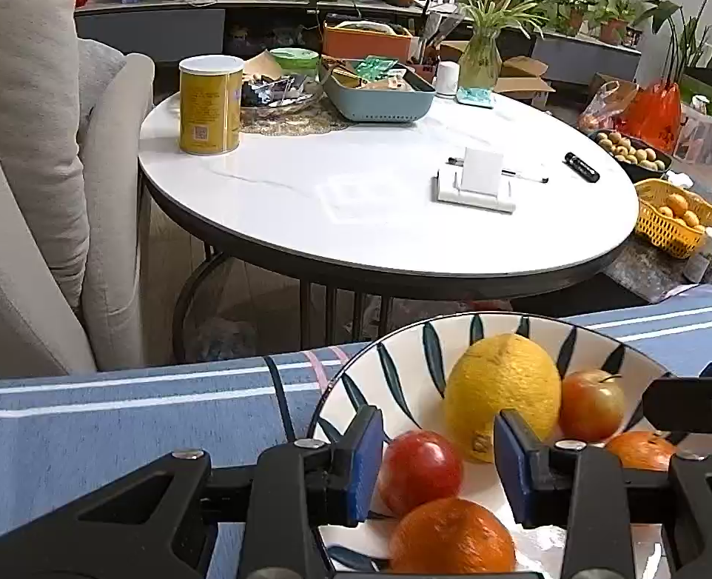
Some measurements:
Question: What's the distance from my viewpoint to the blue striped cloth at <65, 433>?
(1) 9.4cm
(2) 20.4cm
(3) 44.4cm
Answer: 2

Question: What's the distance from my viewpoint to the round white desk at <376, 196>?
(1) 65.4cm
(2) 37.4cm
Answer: 1

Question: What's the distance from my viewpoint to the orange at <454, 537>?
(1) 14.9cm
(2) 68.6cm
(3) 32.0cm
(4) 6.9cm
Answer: 1

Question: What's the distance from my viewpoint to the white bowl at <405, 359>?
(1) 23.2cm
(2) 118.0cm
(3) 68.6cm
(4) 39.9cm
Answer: 1

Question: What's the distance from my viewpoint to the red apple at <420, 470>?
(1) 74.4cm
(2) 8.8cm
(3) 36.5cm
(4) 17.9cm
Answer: 4

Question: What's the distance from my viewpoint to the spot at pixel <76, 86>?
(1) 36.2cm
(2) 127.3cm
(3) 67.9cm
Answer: 1

